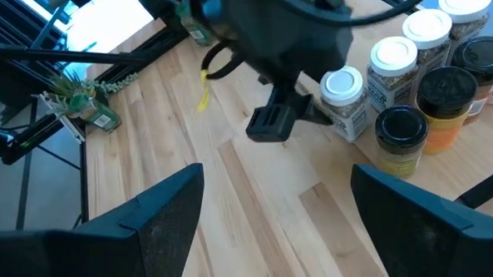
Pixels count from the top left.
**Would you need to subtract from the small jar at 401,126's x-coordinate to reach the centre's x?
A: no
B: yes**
B

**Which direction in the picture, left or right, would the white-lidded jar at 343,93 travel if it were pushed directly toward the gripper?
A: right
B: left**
B

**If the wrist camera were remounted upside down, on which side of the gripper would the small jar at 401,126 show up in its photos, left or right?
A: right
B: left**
B

